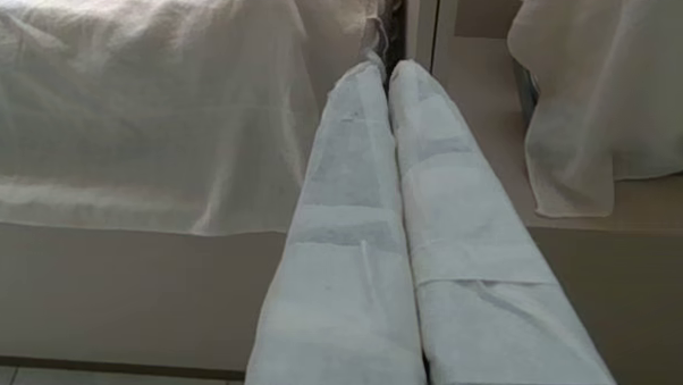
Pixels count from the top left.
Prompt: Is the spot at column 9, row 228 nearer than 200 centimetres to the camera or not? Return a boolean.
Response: True

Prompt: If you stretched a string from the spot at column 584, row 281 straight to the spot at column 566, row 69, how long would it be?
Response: 25.6 centimetres.

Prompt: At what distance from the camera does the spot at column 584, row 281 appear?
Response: 90.6 centimetres.

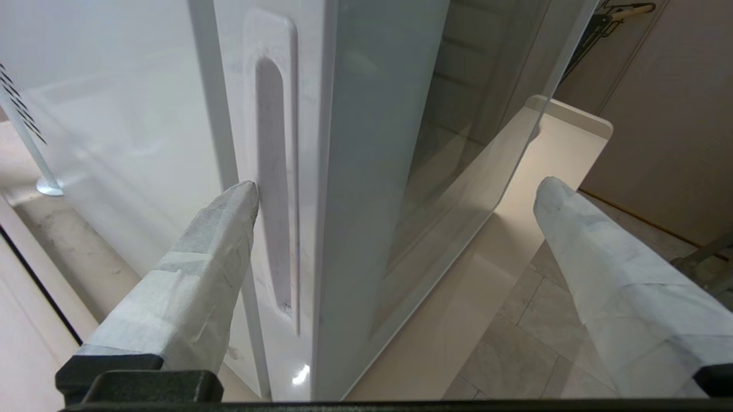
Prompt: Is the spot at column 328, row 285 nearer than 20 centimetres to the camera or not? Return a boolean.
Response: True

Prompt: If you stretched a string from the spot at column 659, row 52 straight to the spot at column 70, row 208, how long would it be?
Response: 190.3 centimetres.

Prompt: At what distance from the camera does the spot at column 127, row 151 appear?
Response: 21.0 centimetres.

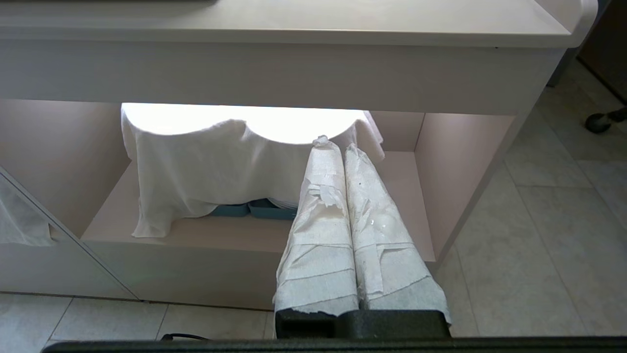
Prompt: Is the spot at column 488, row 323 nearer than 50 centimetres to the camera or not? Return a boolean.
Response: False

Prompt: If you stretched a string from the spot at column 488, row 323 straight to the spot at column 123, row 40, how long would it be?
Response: 118.7 centimetres.

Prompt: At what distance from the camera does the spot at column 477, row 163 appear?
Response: 51.8 centimetres.

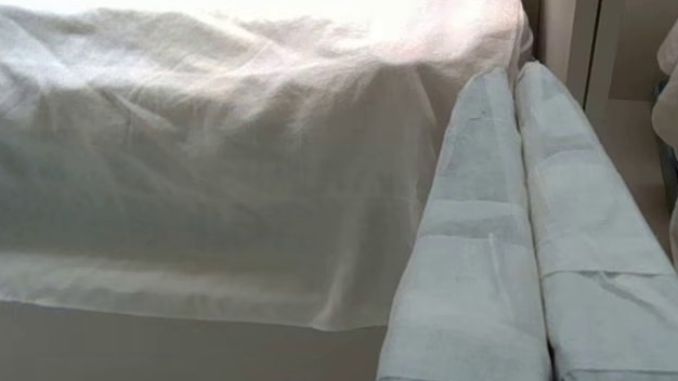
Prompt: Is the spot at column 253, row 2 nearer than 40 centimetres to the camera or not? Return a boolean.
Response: False

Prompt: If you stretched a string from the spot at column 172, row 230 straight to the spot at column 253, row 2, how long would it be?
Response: 26.1 centimetres.

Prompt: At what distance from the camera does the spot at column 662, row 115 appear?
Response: 71.1 centimetres.

